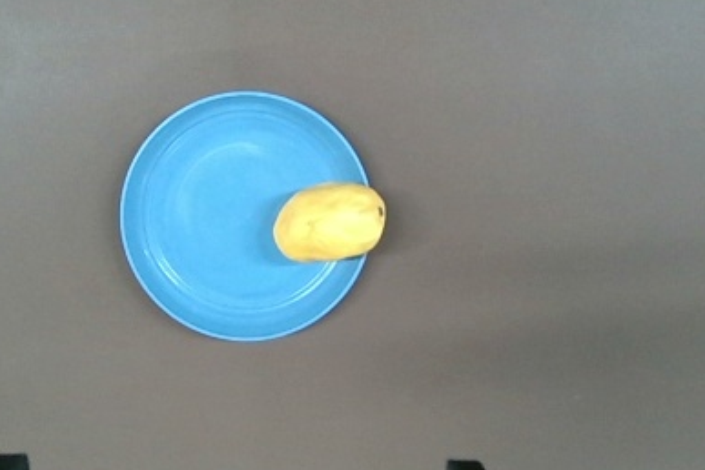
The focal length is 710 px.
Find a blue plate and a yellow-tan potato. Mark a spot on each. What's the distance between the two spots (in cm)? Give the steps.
Blue plate: pixel (214, 232), depth ≈ 57.9 cm
Yellow-tan potato: pixel (330, 221), depth ≈ 51.6 cm
Gap across the image ≈ 9.2 cm
Depth gap = 57.9 - 51.6 = 6.3 cm
Distance = √(gap across the image² + depth gap²) = √(9.2² + 6.3²) = 11.2 cm
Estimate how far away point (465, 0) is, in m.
0.56
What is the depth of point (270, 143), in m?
0.57
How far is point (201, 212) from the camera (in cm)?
57.7
